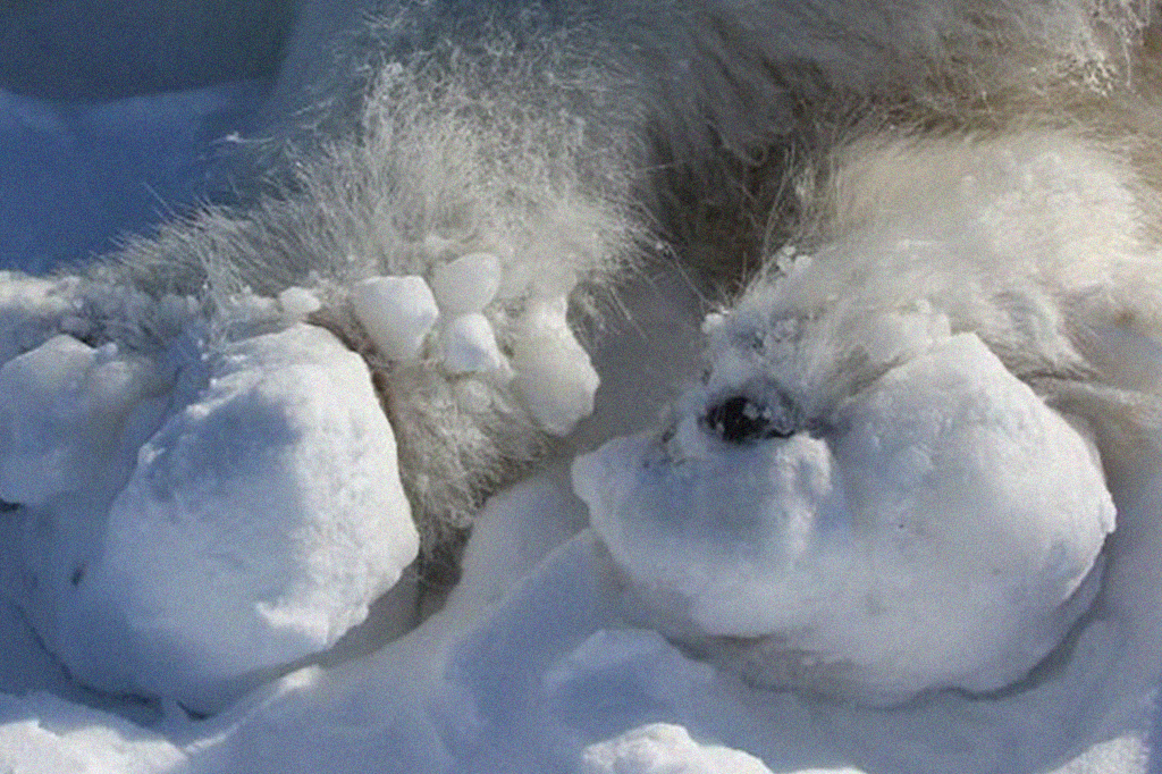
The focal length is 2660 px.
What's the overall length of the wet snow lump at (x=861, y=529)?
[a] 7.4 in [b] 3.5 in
[b]
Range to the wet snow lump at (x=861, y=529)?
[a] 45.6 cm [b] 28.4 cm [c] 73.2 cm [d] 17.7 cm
[a]
